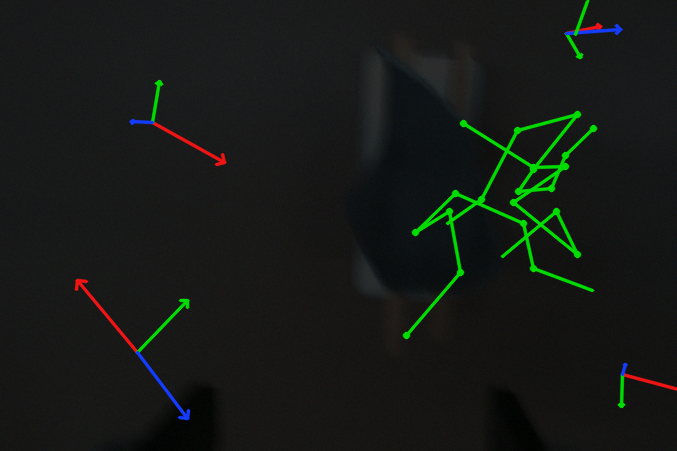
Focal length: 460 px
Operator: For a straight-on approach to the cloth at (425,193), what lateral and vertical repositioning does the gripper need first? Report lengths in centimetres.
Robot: 4.0 cm right and 8.0 cm up
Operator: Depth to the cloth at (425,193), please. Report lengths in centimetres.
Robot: 34.3 cm
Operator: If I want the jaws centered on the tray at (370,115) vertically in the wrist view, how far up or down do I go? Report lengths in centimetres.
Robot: 15.7 cm up
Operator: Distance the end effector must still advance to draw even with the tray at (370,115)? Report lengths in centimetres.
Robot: 30.2 cm
